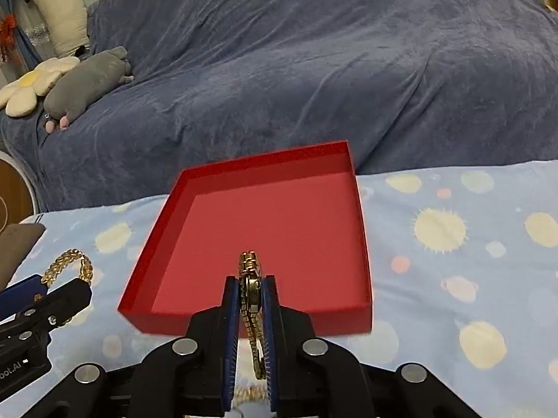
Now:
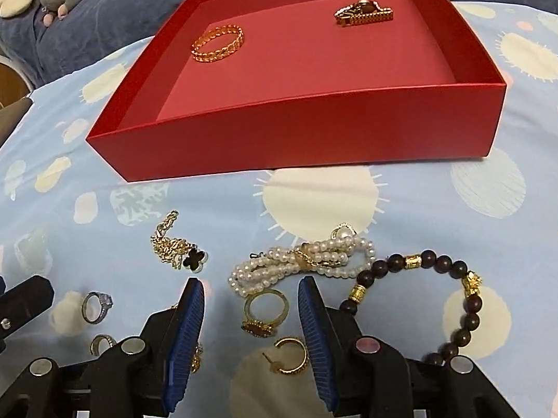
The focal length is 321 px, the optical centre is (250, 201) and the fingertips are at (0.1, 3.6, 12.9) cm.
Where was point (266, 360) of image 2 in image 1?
out of view
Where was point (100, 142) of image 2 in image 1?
[124, 313]
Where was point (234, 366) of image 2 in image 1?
out of view
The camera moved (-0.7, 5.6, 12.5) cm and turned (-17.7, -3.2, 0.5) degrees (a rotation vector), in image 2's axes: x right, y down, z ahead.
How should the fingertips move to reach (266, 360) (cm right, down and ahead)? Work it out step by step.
Match in image 1: out of view, so can't triangulate
Estimated depth ≈ 12.9 cm
Right of the camera ≈ 0.7 cm
Down from the camera ≈ 7.0 cm
Offset = (right, down, depth) − fingertips = (0.7, 7.0, 12.9) − (0.1, 3.6, 12.9) = (0.6, 3.4, 0.0) cm
Between the fingers? no
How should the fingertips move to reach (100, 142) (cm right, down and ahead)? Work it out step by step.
Match in image 1: (124, 313)
Lens distortion: too large to triangulate
Estimated depth ≈ 18.7 cm
Right of the camera ≈ -9.6 cm
Down from the camera ≈ -3.8 cm
Offset = (right, down, depth) − fingertips = (-9.6, -3.8, 18.7) − (0.1, 3.6, 12.9) = (-9.7, -7.4, 5.8) cm
Between the fingers? no
